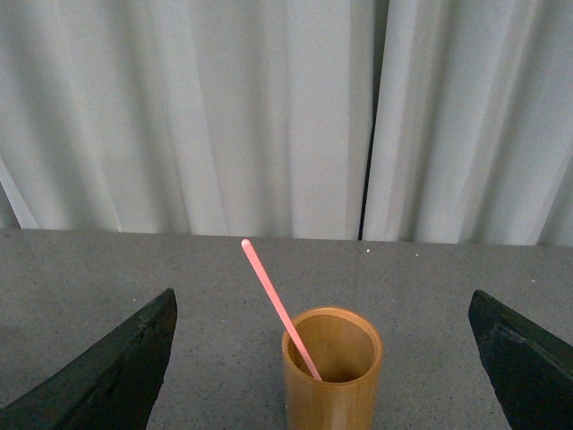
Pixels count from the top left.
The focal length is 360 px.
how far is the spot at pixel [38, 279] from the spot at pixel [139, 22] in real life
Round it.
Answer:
About 42cm
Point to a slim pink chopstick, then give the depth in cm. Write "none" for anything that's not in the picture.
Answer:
[276, 304], 28cm
